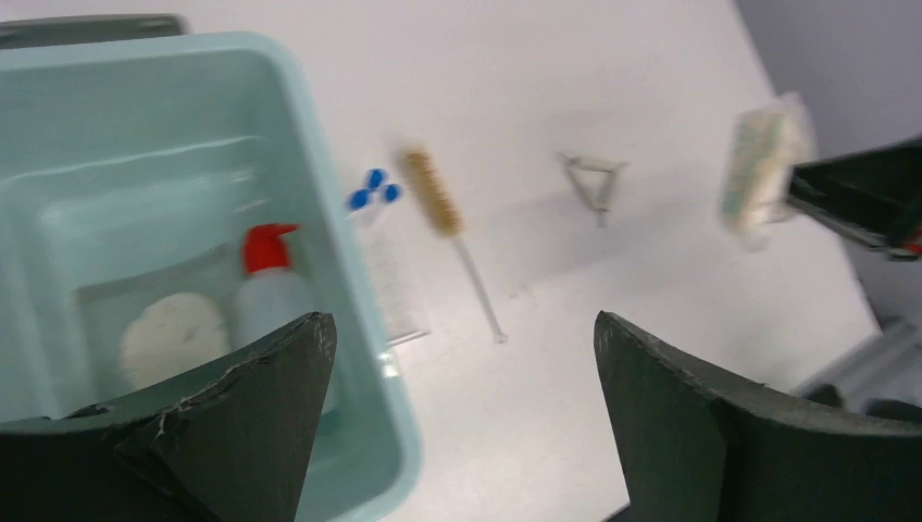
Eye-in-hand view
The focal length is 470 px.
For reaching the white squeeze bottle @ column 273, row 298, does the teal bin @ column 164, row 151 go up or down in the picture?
Down.

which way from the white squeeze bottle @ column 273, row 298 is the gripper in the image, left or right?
Right.

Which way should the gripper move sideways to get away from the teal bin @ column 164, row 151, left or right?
Right.

